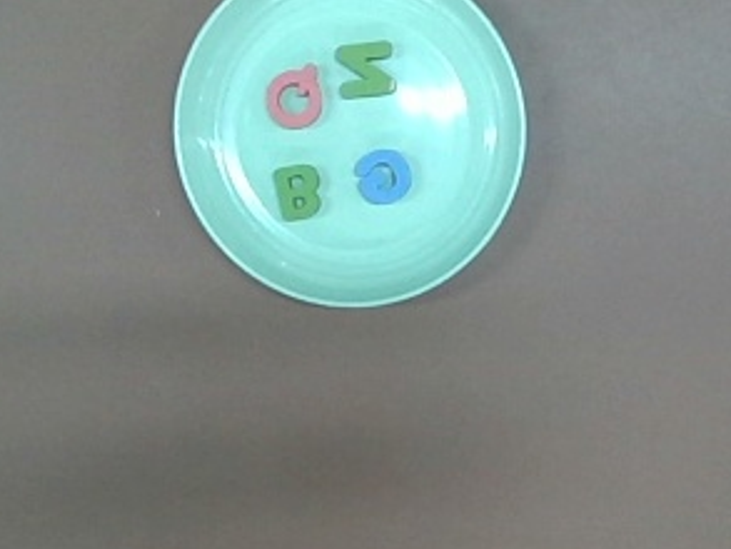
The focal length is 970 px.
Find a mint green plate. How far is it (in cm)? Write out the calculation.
Location: (348, 106)
Edges: (175, 128), (525, 128)
Apparent span = 525 - 175 = 350 px
Physical span ≈ 19.8 cm
Distance = focal length * physical span / apparent span = 970 * 19.8 / 350 = 54.9 cm
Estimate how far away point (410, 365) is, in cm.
58.6
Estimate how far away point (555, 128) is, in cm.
56.3
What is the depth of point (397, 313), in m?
0.58
